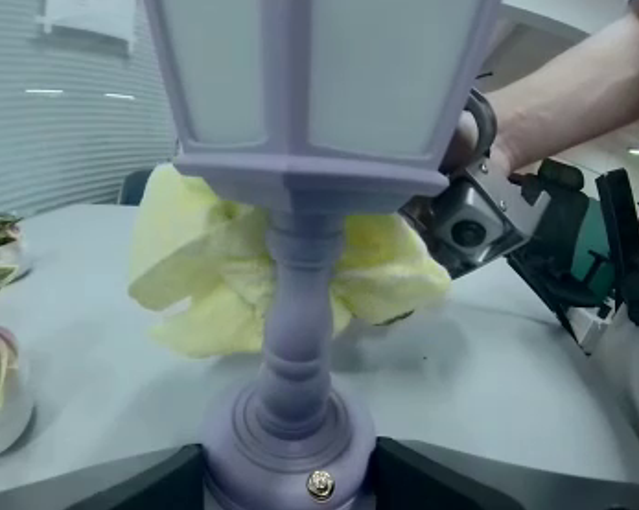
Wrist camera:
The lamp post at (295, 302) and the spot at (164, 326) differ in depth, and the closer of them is the lamp post at (295, 302).
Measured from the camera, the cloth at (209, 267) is 0.09m away.
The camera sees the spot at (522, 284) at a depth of 0.34m.
